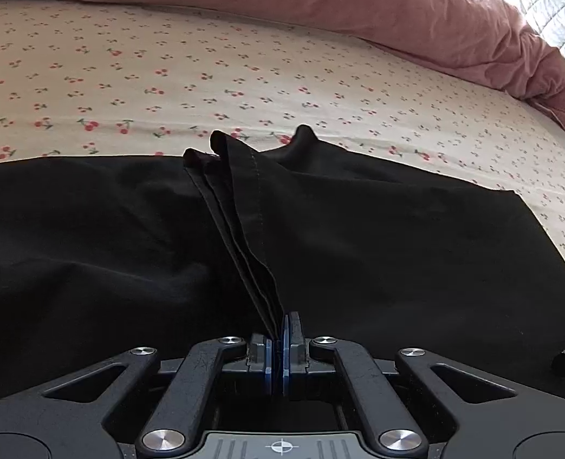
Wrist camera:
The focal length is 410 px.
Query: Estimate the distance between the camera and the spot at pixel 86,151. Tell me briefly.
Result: Roughly 25.2 centimeters.
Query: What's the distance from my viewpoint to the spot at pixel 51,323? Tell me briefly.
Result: The depth is 13.5 centimeters.
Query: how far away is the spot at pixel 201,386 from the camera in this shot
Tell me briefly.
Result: 7.7 centimeters, roughly.
